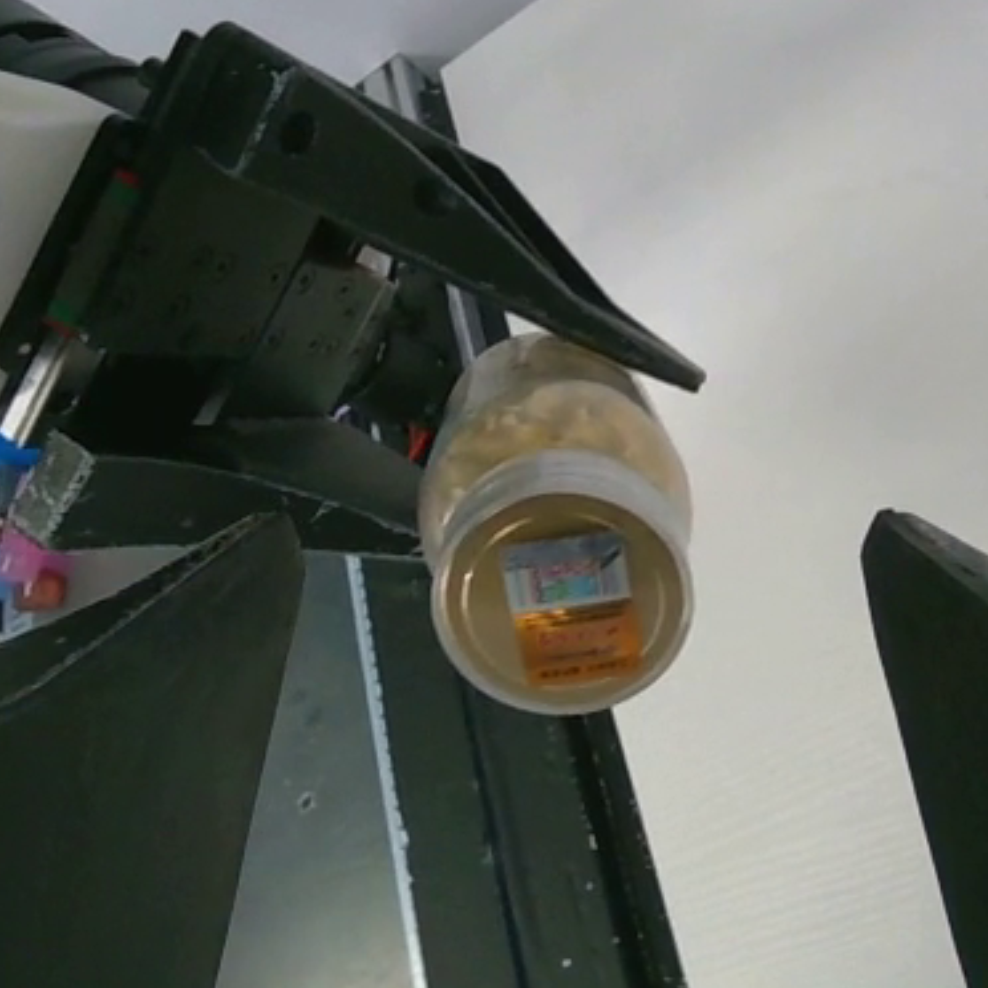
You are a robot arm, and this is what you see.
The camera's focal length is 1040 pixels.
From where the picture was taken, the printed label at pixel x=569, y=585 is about 16.0 cm away.
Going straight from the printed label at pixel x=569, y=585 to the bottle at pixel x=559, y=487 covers 1.5 cm.
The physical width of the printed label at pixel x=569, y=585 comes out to 1.8 cm.
